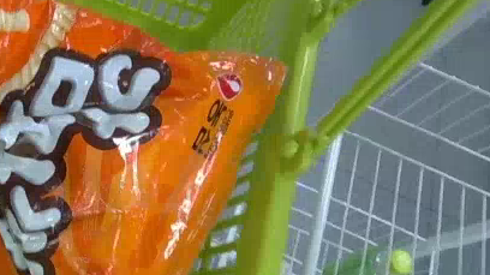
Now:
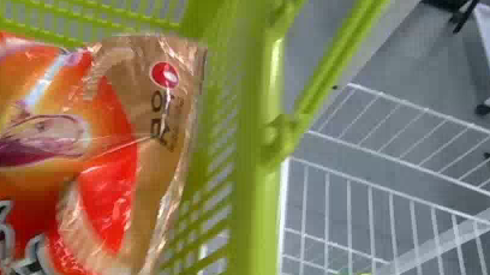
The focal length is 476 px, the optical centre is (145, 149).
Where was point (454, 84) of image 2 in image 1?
out of view
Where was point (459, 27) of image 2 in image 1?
out of view
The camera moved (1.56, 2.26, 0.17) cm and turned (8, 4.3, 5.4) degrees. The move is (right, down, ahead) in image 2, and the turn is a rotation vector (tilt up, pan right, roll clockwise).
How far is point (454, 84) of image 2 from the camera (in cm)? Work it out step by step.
Match in image 1: out of view, so can't triangulate
Depth ≈ 167.1 cm
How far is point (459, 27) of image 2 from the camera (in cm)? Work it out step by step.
Match in image 1: out of view, so can't triangulate
Depth ≈ 182.9 cm
